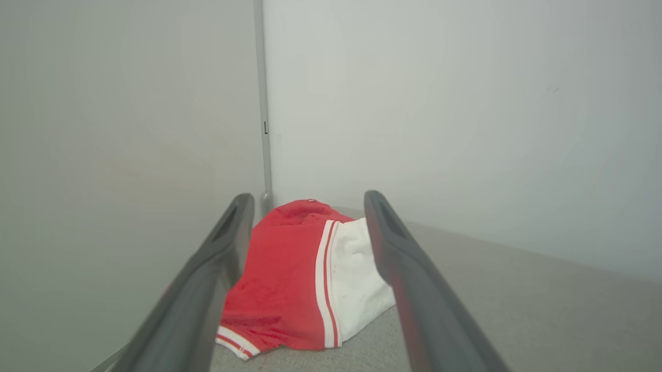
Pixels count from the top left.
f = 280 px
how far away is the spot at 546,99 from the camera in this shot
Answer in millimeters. approximately 528 mm
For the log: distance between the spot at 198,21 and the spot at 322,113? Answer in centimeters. approximately 35.4 cm
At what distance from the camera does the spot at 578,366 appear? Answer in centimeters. approximately 26.0 cm
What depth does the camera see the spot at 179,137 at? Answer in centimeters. approximately 59.0 cm
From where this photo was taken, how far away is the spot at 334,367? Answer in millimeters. approximately 264 mm
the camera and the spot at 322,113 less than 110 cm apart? yes
